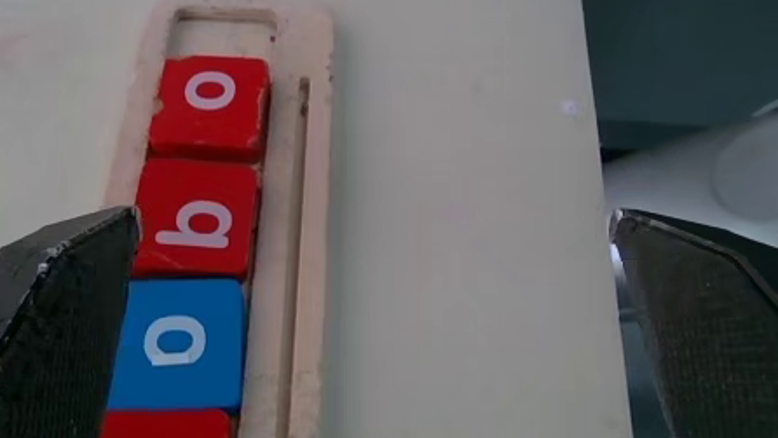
Q1. Which direction on screen, down or up, brings the blue tile @ [182, 344] to the red tile @ [208, 117]? Answer in JSON.
A1. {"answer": "up"}

Q2. Looking at the gripper camera image, is the red tile @ [208, 117] wider than 0.06 meters? Answer in JSON.
A2. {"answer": false}

